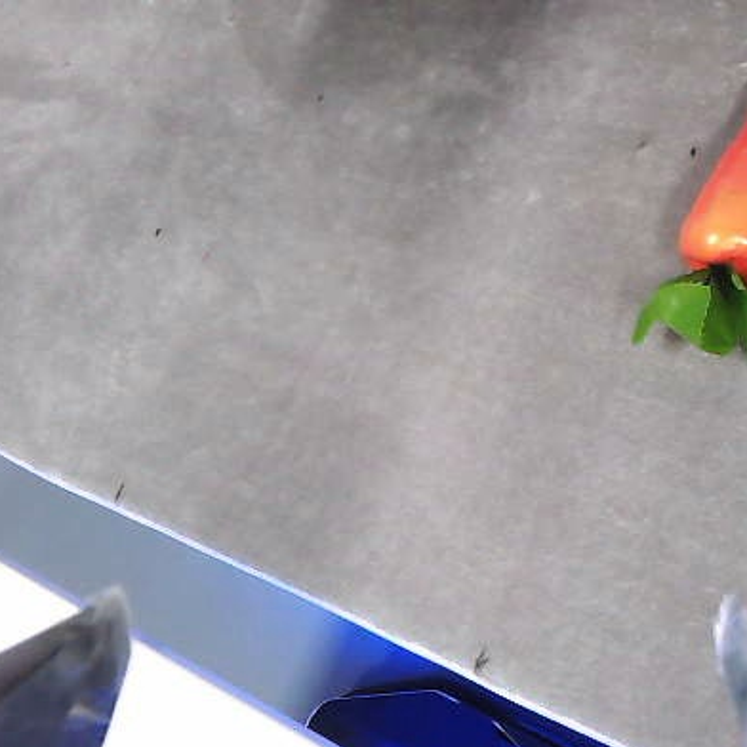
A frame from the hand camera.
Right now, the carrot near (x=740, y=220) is 0.267 metres from the gripper tips.
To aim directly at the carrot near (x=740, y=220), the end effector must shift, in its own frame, up.
